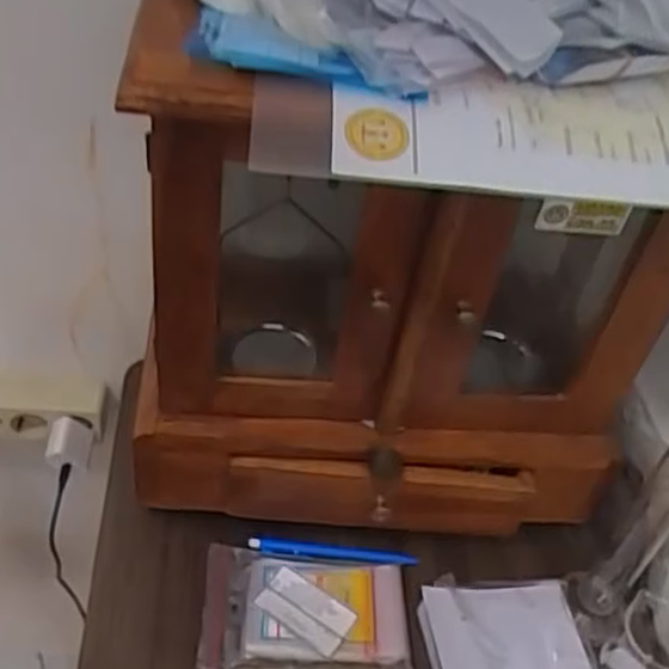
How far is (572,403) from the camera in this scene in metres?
0.627

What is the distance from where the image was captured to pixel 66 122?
1.976 feet

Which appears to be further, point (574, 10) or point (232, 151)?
point (574, 10)

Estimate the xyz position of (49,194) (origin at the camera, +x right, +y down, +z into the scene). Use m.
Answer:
(-0.237, -0.117, 0.661)

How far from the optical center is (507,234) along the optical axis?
473 millimetres

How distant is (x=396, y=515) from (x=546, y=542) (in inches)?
5.60

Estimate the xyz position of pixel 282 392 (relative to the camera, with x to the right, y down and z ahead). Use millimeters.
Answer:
(-39, 43, 602)

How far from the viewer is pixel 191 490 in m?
0.646

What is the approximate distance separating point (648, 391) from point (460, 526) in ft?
0.659

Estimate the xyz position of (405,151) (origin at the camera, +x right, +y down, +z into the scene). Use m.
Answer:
(0.035, -0.090, 0.395)

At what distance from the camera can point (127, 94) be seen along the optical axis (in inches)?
15.64

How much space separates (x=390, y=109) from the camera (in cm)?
40.4

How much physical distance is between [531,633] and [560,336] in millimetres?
265

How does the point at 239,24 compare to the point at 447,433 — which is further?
the point at 447,433

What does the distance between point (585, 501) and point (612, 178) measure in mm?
361

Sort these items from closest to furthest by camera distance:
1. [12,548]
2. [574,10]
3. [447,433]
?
[574,10] → [447,433] → [12,548]

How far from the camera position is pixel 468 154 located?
39.9cm

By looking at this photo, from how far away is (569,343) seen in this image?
73.2cm

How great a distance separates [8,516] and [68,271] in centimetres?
43.1

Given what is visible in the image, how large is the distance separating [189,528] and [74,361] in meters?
0.234

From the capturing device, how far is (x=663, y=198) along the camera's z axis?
411mm

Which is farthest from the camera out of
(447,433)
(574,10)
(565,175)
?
(447,433)

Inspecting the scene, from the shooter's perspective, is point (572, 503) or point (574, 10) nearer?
point (574, 10)
